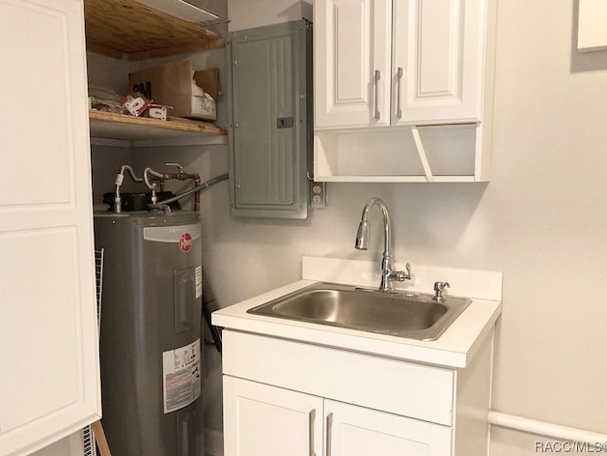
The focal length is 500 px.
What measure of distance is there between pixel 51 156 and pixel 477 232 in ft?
4.36

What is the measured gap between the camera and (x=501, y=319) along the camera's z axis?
5.58 ft

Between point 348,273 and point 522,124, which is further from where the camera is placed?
point 348,273

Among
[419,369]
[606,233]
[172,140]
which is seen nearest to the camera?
[419,369]

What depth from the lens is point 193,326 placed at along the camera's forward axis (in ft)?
6.41

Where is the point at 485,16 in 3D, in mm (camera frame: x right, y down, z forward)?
(521, -602, 1438)

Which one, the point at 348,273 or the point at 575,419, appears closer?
the point at 575,419

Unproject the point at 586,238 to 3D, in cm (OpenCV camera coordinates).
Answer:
(87, 3, 155)

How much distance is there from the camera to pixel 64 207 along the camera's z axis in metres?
1.37

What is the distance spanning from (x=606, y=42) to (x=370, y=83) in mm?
680

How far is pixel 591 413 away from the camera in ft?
5.21

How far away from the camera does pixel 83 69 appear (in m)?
1.42

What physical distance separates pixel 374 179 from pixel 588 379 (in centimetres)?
92

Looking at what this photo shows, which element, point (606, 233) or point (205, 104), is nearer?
point (606, 233)

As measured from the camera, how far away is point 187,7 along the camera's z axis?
5.83ft

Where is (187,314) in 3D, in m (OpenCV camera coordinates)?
(-0.44, 0.33, 1.91)

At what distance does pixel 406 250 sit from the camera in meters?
1.84

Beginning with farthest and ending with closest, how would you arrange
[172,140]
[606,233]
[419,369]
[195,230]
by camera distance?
[172,140] > [195,230] > [606,233] > [419,369]

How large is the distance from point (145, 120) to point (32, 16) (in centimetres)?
54

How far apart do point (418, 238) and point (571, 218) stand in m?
0.49

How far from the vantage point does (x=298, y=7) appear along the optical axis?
6.32 ft

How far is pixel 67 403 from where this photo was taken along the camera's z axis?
141cm

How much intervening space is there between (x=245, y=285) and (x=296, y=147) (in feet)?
2.18
